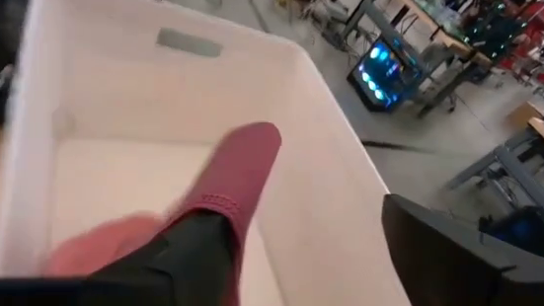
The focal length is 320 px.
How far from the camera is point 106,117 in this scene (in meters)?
0.415

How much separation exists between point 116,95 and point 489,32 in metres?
3.459

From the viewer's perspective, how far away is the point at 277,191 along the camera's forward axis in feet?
1.478

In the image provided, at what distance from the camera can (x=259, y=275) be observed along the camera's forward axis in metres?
0.433

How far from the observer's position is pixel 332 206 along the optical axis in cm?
36.1

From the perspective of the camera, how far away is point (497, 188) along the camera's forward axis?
2.650 metres

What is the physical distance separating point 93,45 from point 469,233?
37.6 cm

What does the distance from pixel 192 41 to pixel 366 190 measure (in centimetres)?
25.8

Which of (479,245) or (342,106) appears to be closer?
(479,245)

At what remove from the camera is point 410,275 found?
86 millimetres

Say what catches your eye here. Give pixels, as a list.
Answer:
- maroon garment (246, 163)

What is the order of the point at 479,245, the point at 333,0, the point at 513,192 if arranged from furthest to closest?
the point at 333,0 → the point at 513,192 → the point at 479,245

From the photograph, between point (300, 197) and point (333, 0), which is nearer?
point (300, 197)

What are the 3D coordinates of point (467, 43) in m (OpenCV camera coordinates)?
(1.679, -0.937, 2.692)

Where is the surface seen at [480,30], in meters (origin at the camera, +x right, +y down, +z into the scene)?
(1.915, -1.130, 2.877)

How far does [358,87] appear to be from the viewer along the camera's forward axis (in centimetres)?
300.8

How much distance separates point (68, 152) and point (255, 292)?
0.301 meters

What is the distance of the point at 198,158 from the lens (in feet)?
1.640
